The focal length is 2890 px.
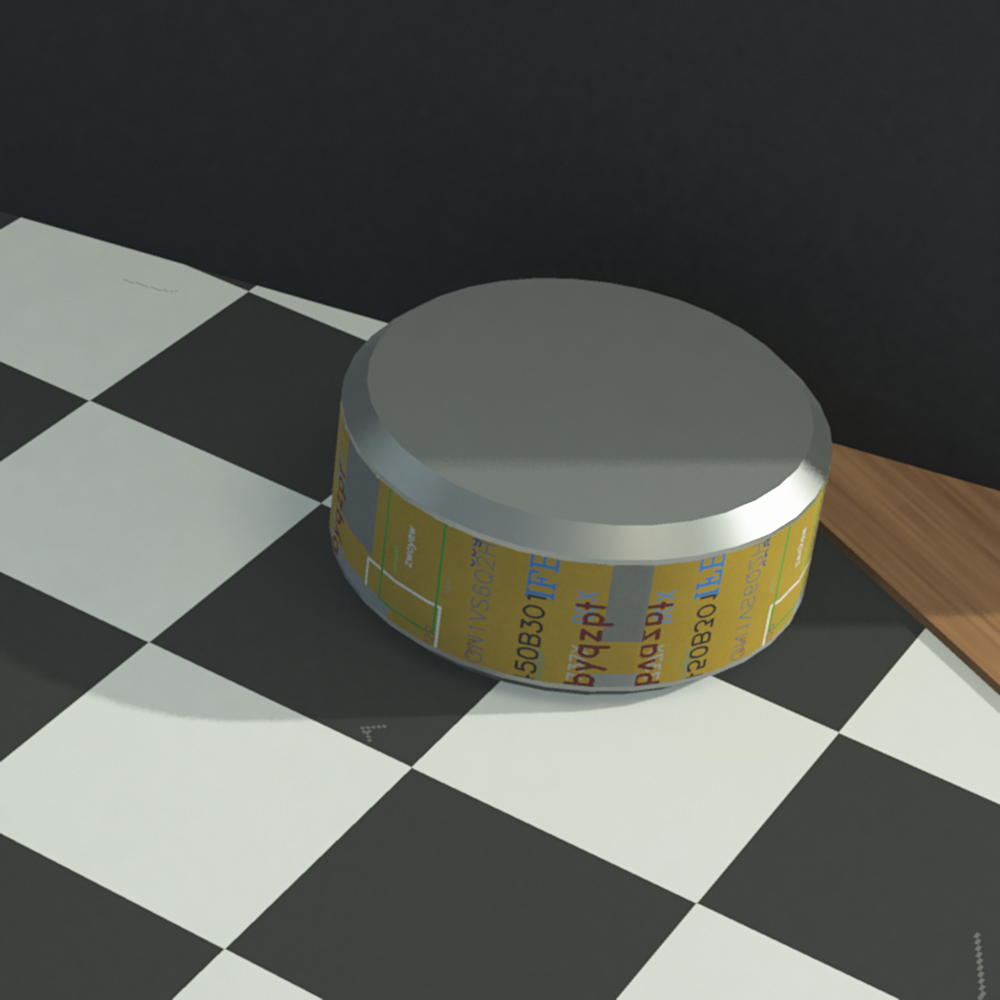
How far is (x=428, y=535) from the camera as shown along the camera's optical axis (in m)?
0.47

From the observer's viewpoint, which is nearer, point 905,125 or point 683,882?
point 683,882

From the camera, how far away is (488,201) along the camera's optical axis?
1.810 feet

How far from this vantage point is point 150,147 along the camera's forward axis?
0.57 m

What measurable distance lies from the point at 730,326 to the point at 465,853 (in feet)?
0.40

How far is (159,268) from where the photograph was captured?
58.2 cm

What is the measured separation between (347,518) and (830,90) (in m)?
0.12

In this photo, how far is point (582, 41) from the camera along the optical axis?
527mm

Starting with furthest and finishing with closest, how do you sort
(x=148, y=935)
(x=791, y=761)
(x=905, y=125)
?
(x=905, y=125)
(x=791, y=761)
(x=148, y=935)

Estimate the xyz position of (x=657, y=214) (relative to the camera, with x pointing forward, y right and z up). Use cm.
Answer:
(54.0, 2.9, 5.3)

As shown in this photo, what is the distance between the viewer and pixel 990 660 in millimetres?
501

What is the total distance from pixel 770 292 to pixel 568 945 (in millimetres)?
155

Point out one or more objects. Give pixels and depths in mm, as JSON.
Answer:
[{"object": "can", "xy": [577, 485], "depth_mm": 472}]

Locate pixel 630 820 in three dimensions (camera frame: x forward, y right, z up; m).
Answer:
(0.459, 0.021, -0.051)

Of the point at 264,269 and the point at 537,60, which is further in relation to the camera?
the point at 264,269

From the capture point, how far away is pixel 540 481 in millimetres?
472

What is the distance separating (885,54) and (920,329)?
0.05 meters

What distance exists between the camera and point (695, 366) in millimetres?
507
